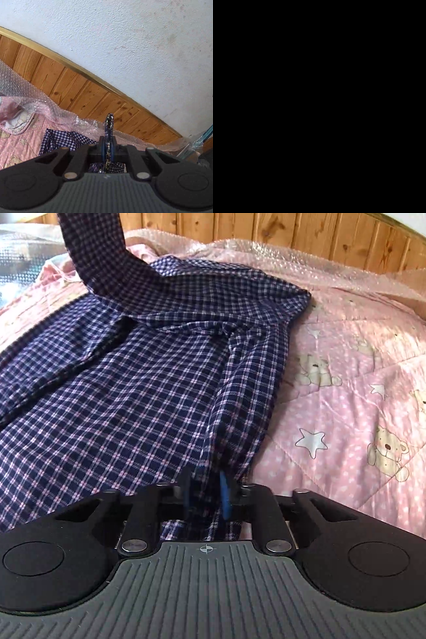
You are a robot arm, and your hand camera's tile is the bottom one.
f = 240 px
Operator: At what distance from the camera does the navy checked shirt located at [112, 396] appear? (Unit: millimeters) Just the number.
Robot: 214
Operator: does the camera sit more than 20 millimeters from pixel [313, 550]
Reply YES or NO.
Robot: YES
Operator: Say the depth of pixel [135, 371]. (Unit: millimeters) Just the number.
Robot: 235
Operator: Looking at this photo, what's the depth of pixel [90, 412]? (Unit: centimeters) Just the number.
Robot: 19.9
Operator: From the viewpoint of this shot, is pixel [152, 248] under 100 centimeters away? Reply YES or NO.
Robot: YES
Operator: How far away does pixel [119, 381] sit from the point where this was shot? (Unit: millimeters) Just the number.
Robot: 225
